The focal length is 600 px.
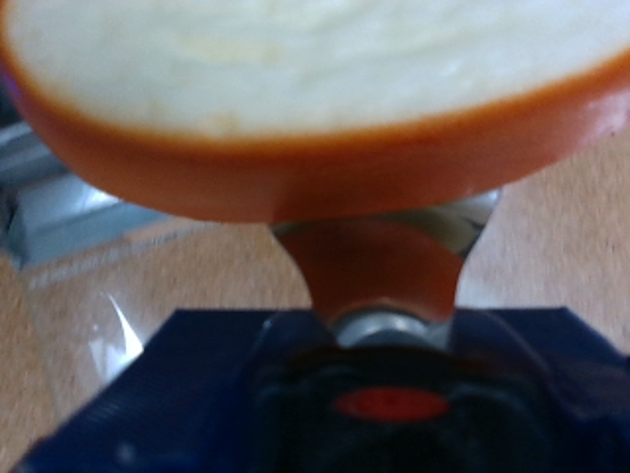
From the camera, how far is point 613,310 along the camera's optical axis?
0.237 metres

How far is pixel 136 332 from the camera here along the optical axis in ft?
0.820

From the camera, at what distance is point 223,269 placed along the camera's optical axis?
0.254m

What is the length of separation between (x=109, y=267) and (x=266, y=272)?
68 mm

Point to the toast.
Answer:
[315, 89]

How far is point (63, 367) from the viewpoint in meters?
0.248

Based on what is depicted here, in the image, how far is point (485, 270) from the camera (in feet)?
0.805

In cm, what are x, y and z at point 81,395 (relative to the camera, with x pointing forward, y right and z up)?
(24.5, -9.8, -6.5)

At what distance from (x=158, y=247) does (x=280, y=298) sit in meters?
0.058

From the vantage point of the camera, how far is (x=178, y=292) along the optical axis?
25.3 centimetres

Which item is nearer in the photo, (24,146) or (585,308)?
(24,146)

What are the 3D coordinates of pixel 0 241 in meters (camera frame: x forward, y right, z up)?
(0.190, -0.102, -0.002)

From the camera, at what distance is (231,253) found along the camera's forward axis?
25.5 cm

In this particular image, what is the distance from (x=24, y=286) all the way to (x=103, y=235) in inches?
3.66

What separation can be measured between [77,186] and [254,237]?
0.083 meters

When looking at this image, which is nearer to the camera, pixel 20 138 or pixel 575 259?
pixel 20 138

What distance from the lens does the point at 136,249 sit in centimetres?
25.9

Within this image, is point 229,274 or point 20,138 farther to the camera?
point 229,274
